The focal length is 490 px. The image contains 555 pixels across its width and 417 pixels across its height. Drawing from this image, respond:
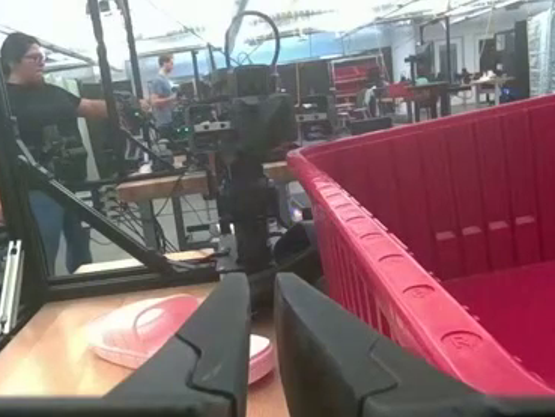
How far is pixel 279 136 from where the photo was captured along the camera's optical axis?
0.595m

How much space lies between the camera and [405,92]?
5.933 meters

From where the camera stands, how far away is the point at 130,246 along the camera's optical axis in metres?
0.753

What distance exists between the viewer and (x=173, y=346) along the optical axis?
7.0 centimetres

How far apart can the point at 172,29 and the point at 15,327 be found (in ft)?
16.570

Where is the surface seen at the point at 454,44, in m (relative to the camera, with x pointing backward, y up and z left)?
(-6.215, 1.977, -2.117)

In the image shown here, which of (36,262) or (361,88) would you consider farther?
(361,88)

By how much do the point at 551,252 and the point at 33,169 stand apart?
2.363ft

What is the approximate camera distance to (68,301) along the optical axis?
0.743m

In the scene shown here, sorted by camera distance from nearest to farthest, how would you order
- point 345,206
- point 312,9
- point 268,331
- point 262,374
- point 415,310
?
point 415,310
point 345,206
point 262,374
point 268,331
point 312,9

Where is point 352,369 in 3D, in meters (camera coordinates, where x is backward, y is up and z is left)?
(-0.067, -0.022, -0.010)

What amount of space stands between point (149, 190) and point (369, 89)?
439.7 cm

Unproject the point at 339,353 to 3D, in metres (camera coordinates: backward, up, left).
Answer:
(-0.071, -0.021, -0.009)

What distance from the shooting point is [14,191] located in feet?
2.311

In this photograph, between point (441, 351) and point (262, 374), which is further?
point (262, 374)

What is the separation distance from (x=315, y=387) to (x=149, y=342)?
18.49 inches

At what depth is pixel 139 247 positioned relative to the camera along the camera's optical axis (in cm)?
75.7

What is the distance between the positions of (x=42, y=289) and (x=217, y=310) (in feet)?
2.487

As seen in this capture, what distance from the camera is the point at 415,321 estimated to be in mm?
137

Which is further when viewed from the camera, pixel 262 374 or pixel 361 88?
pixel 361 88

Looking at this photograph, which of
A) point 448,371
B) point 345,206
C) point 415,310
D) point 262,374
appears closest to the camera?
point 448,371

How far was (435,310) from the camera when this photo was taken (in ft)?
0.462

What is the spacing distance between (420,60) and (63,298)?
238.63 inches
